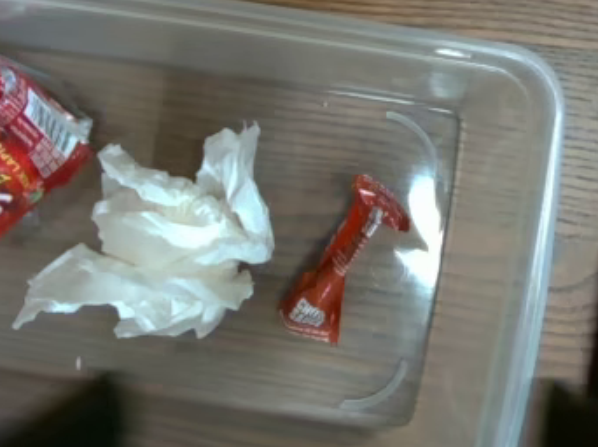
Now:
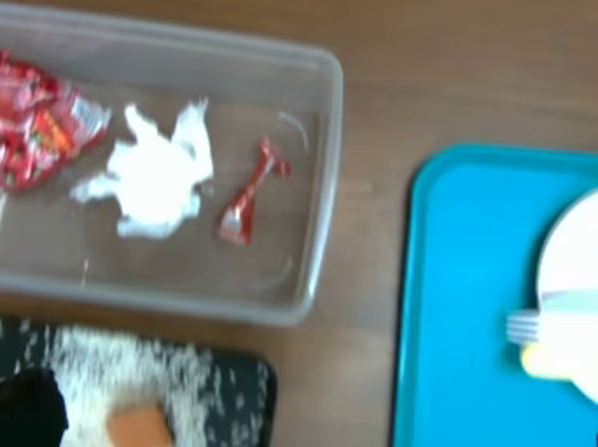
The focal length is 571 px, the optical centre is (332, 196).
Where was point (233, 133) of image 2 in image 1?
[298, 144]
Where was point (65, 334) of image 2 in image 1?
out of view
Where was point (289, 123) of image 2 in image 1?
[403, 125]
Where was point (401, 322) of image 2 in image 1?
out of view
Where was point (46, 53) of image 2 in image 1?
out of view
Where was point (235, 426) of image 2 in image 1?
out of view
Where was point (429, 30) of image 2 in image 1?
out of view
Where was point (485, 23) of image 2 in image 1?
out of view
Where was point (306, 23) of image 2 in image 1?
out of view
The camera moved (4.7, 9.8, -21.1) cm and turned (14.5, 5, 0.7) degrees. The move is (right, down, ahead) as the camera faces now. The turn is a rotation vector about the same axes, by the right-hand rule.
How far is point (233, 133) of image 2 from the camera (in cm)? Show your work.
Match in image 1: (298, 144)
Lens distortion: small
With the camera's turn undone = (298, 144) rotated by (-14.5, -5, -0.7) degrees = (247, 290)
Parallax in y = 290 - 133 = 157 px
Pixels from centre = 290 - 196 = 94 px
Depth = (focal length × move down - pixels from centre × move ahead) / parallax = (571 × 9.8 - 94 × (-21.1)) / 157 = (5595.8 - (-1983.4)) / 157 = 7579.2 / 157 = 48.3 cm
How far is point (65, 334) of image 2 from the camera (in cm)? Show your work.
Match in image 1: out of view, so can't triangulate
Depth by eye ≈ 43.9 cm
